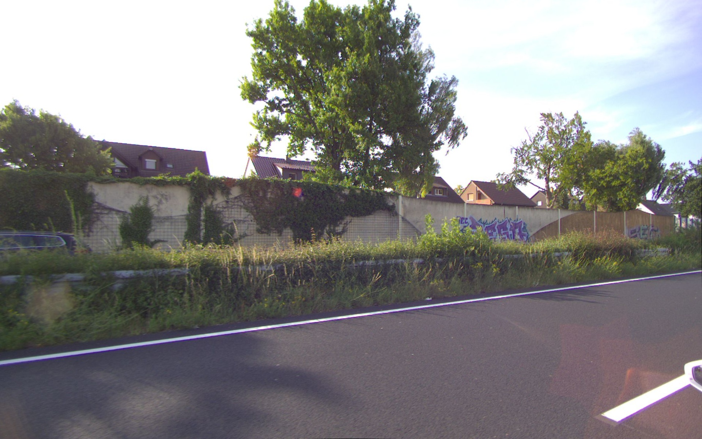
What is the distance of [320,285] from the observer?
700cm

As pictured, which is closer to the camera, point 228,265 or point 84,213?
point 228,265

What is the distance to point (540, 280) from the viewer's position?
9.70 meters

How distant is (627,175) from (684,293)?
144 feet

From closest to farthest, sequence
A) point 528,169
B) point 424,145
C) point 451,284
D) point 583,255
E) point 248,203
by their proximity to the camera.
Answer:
point 451,284 → point 583,255 → point 248,203 → point 424,145 → point 528,169

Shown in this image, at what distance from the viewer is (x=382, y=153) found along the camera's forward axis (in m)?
24.1

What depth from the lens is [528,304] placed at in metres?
6.76

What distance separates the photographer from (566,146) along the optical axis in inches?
1535

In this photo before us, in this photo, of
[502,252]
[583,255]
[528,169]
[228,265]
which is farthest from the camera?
[528,169]

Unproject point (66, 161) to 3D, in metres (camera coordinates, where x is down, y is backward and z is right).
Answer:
(-3.27, -20.11, -16.05)

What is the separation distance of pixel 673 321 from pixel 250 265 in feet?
22.9

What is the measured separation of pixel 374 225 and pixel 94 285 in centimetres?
1809

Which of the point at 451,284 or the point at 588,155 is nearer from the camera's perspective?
the point at 451,284

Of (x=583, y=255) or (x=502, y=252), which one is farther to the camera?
(x=583, y=255)

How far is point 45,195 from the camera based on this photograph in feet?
47.5

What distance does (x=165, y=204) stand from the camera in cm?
1670

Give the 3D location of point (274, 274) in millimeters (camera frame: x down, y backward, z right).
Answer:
(942, -6673, -1469)

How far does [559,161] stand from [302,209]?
30486mm

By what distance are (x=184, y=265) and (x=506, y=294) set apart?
6.31m

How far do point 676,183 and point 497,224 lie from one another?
202ft

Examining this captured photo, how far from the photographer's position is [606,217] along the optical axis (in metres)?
37.2

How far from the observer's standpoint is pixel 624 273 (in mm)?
11193

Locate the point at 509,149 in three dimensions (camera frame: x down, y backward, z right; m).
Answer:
(-8.52, -43.97, 19.09)
